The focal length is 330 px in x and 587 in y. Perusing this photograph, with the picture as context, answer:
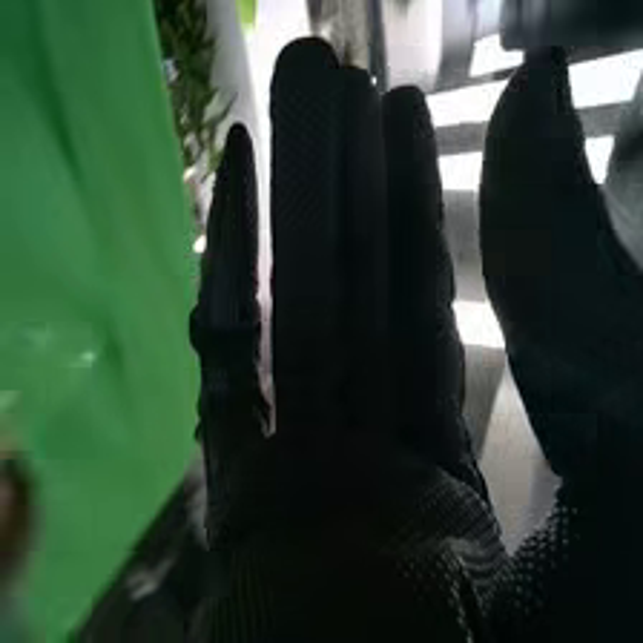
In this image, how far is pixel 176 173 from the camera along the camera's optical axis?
1.180 metres

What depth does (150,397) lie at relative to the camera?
1258 millimetres

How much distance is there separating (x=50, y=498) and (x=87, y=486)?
103 millimetres

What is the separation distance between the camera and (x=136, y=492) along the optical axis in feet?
4.206

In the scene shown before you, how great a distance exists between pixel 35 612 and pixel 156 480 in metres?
0.420

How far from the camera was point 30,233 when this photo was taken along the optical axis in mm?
945

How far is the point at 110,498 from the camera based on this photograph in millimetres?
1220

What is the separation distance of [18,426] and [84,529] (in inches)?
12.58

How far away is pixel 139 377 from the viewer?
4.025 feet

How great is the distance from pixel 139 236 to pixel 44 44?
386 millimetres

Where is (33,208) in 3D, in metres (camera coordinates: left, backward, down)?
(0.855, -0.942, -0.183)

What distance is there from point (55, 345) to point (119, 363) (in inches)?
7.51

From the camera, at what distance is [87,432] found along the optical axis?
1.132 metres

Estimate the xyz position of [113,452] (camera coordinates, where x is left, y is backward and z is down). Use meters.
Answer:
(0.790, -1.202, 0.280)

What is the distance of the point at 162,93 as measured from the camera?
112.1 cm

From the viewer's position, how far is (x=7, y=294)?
919mm

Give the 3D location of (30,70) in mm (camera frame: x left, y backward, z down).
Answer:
(829, -907, -394)

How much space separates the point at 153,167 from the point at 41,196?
1.033 feet
